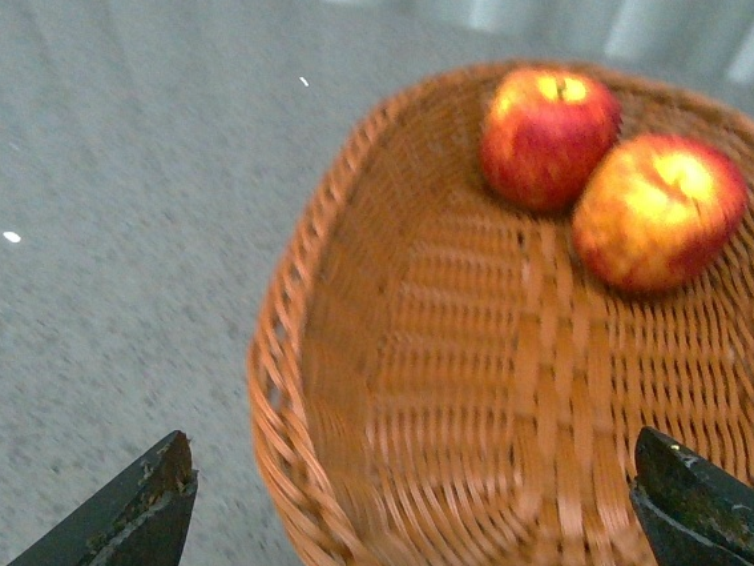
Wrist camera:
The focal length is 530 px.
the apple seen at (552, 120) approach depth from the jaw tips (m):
0.19
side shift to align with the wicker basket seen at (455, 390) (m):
0.03 right
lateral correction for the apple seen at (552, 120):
right
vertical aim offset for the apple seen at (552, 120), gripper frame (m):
0.03 up
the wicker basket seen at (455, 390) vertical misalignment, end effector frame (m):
0.07 down
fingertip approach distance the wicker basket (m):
0.11
